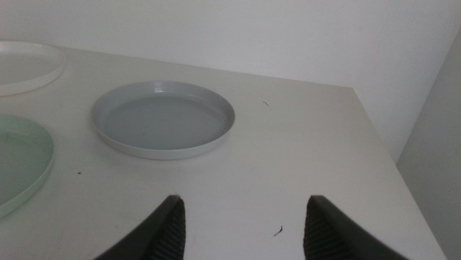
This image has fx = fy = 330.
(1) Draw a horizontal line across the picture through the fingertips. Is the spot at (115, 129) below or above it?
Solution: above
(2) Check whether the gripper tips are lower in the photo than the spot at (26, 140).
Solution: yes
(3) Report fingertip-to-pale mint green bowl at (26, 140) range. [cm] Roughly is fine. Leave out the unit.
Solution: 35
